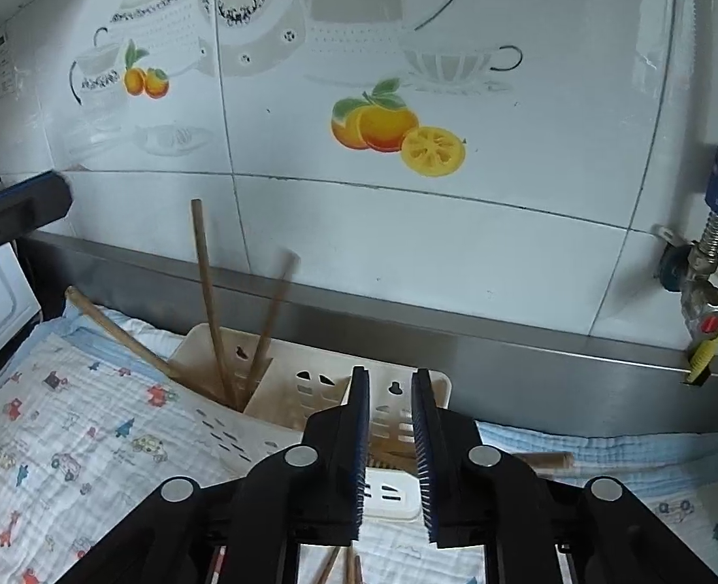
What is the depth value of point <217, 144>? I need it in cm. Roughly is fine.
32 cm

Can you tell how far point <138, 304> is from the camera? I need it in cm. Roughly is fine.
48 cm

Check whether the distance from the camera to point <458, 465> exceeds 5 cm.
yes

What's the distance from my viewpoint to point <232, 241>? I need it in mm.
386 mm

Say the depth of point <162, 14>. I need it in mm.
256 mm

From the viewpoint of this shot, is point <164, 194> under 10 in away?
no

